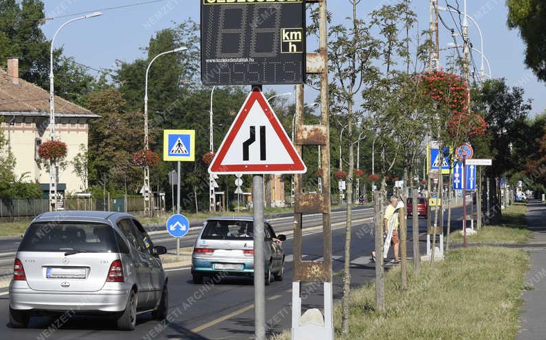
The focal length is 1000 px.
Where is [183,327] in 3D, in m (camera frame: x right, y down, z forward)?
(-1.27, 2.24, 14.18)

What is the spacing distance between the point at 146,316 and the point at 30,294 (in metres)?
2.97

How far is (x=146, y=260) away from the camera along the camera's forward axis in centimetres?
1439

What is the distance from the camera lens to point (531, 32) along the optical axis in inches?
1633

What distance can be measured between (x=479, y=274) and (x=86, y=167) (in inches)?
2409

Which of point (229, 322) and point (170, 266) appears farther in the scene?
point (170, 266)

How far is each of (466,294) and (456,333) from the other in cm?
443

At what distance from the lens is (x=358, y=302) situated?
1584 cm

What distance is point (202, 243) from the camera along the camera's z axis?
2185cm

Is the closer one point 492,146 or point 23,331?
point 23,331

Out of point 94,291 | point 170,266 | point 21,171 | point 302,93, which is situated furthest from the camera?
point 21,171

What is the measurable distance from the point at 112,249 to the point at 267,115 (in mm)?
5555

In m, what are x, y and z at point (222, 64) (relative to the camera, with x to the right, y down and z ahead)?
(-0.44, -0.91, 8.62)

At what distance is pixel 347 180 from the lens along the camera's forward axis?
44.5ft

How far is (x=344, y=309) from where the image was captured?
12041 mm

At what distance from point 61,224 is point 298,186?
4059 millimetres

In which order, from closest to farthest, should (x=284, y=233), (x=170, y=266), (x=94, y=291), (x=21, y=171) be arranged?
(x=94, y=291)
(x=170, y=266)
(x=284, y=233)
(x=21, y=171)

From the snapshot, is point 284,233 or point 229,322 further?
point 284,233

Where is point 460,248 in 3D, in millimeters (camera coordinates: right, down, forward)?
(5791, 2420, 30814)

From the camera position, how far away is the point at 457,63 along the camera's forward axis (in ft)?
81.5

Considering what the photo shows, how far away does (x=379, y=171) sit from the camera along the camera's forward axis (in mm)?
17357

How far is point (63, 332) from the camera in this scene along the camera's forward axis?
528 inches

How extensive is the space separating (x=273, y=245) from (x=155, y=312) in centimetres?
783
